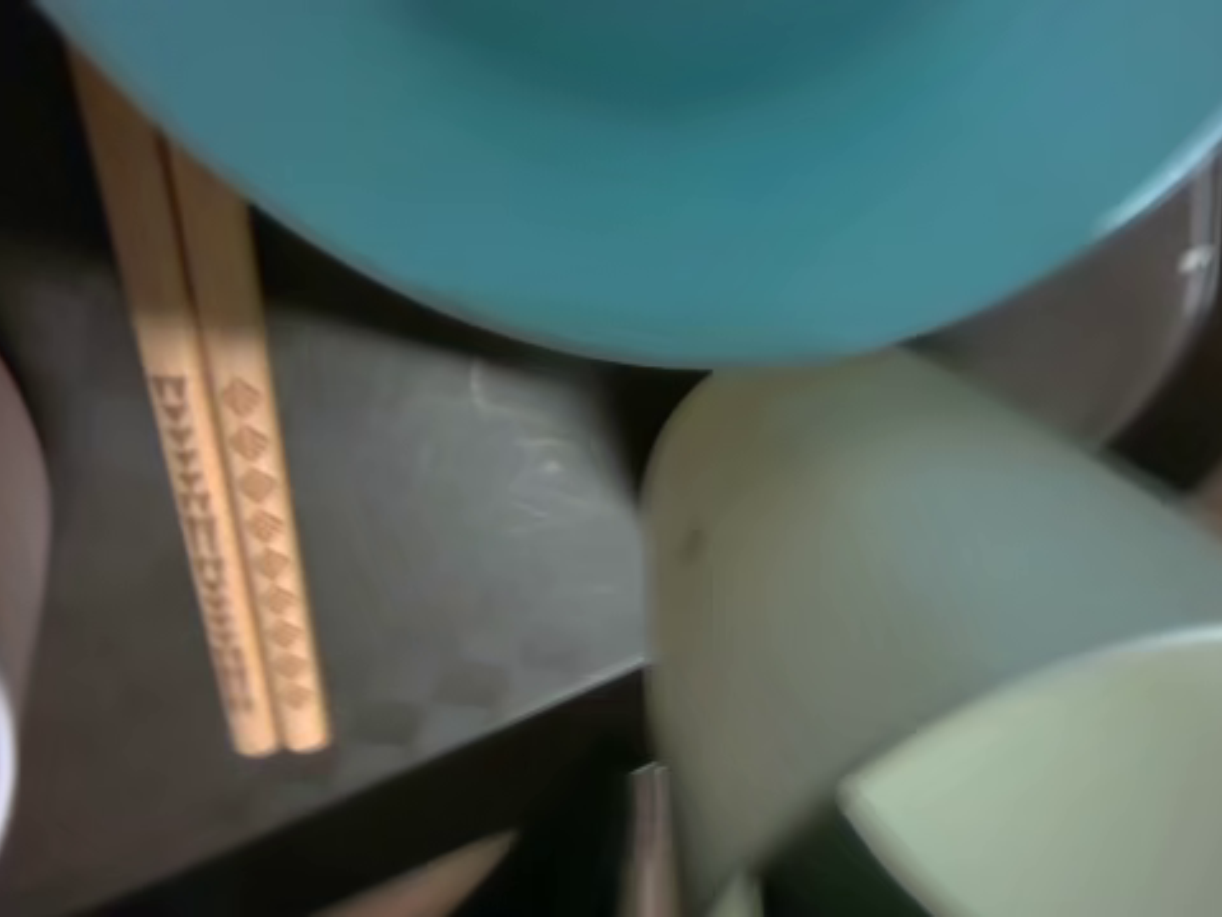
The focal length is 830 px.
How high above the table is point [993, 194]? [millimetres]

40 mm

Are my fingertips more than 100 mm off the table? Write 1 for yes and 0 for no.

0

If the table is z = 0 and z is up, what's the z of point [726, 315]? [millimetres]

43 mm

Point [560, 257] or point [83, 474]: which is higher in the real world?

point [560, 257]

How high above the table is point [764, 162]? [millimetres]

18 mm

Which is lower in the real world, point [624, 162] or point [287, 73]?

point [624, 162]

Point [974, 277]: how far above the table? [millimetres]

48 mm

